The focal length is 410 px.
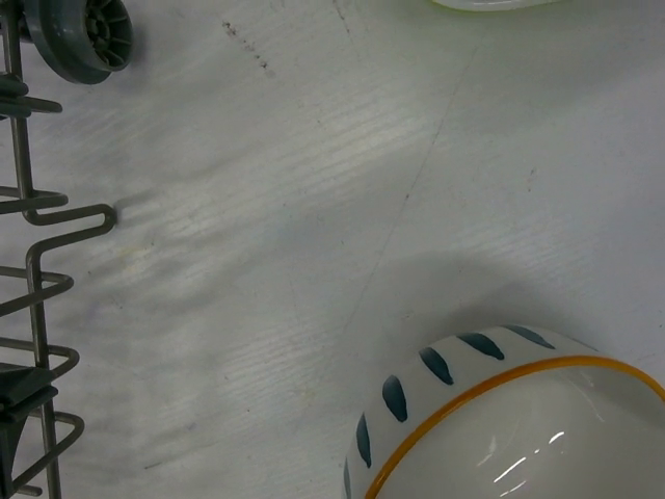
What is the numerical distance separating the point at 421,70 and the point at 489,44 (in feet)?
0.08

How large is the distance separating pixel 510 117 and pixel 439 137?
0.03 metres

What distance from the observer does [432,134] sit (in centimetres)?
16.3

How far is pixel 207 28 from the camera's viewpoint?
15.6 cm

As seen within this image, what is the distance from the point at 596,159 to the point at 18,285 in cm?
28.4

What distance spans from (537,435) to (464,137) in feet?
0.43

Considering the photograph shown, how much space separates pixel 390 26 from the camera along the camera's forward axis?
0.15 m

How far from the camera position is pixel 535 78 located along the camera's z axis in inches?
5.85

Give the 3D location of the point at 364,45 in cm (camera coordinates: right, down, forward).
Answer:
(0.9, -7.8, 15.1)

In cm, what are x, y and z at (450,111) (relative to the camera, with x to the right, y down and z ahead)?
(4.3, -5.6, 15.8)

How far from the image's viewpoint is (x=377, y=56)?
0.15 m

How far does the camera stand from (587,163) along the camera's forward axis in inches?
6.28

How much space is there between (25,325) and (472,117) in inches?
9.94

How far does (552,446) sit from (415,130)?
150 mm

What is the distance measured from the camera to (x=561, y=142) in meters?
0.16

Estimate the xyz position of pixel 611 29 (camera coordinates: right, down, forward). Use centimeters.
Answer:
(9.3, -7.8, 13.9)

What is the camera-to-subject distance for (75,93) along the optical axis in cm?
17.1

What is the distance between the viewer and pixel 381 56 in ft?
0.50
